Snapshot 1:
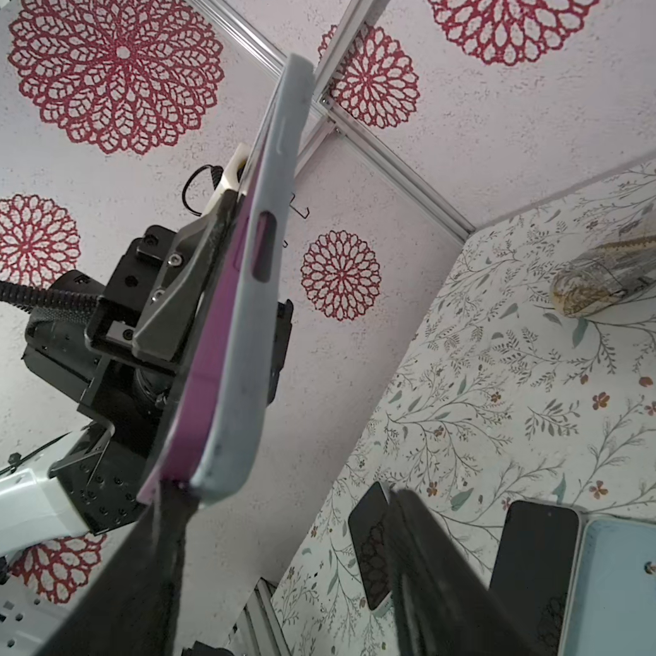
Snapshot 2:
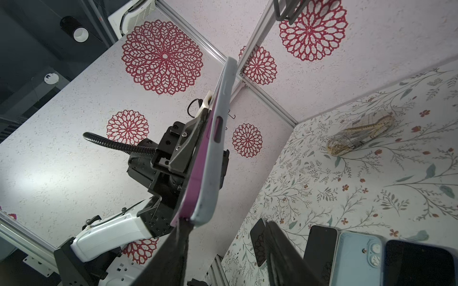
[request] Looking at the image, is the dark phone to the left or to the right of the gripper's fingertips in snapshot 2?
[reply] Right
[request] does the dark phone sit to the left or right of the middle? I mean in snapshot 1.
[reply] Right
